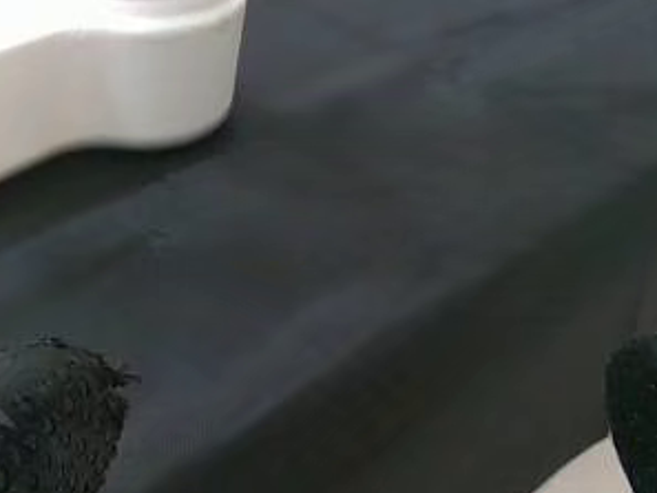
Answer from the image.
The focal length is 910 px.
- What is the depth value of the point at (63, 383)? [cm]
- 8.6cm from the camera.
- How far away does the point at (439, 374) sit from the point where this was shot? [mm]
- It's roughly 230mm from the lens.
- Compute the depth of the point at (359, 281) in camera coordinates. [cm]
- It's 21.8cm away.
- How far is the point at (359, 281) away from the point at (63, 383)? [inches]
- About 5.4in.
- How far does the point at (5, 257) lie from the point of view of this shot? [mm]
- Estimated at 208mm.
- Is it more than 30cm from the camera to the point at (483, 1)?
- Yes
